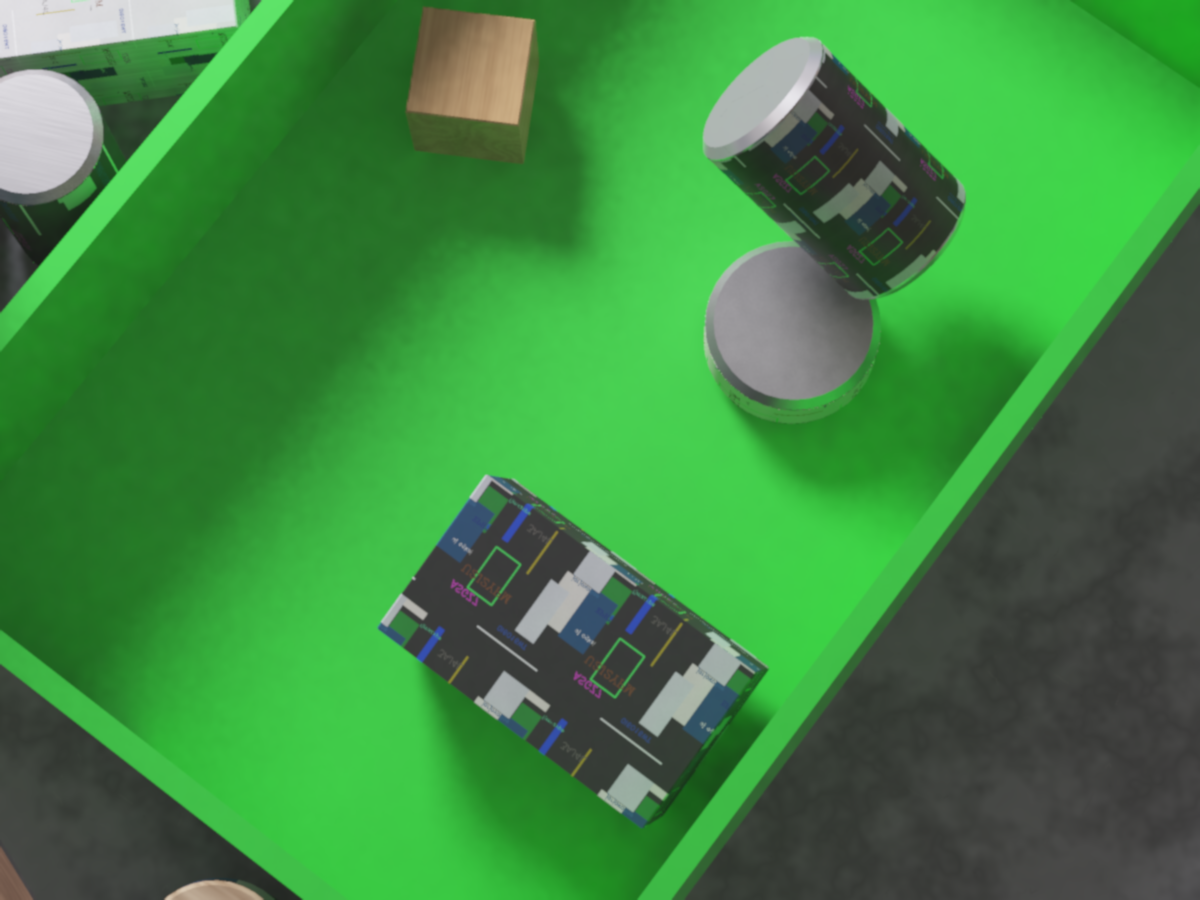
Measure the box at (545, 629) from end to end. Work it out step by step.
True size ~ 15.6 cm
Endpoints: (434, 548), (709, 750)
Size in pixels = sqrt((709 - 434)**2 + (750 - 548)**2) = 341 px
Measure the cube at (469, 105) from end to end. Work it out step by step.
True size ~ 7.4 cm
Endpoints: (463, 156), (481, 14)
Size in pixels = sqrt((481 - 463)**2 + (156 - 14)**2) = 143 px
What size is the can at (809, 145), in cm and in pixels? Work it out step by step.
True size ~ 12.6 cm
Endpoints: (739, 75), (930, 266)
Size in pixels = sqrt((930 - 739)**2 + (266 - 75)**2) = 270 px
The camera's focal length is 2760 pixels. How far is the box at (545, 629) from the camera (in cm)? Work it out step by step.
Distance from the camera = focal length * true size / size in pixels = 2760 * 15.6 / 341 = 126.3 cm
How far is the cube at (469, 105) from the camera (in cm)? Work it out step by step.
Distance from the camera = focal length * true size / size in pixels = 2760 * 7.4 / 143 = 142.8 cm
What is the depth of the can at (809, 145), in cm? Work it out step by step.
Distance from the camera = focal length * true size / size in pixels = 2760 * 12.6 / 270 = 128.8 cm
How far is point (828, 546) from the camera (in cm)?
133.9
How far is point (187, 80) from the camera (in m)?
1.385
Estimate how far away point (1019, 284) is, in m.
1.369
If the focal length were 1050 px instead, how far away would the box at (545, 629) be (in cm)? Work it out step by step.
Distance from the camera = focal length * true size / size in pixels = 1050 * 15.6 / 341 = 48.0 cm
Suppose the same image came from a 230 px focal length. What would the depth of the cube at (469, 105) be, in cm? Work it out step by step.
Distance from the camera = focal length * true size / size in pixels = 230 * 7.4 / 143 = 11.9 cm
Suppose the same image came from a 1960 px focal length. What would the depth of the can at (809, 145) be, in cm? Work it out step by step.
Distance from the camera = focal length * true size / size in pixels = 1960 * 12.6 / 270 = 91.5 cm
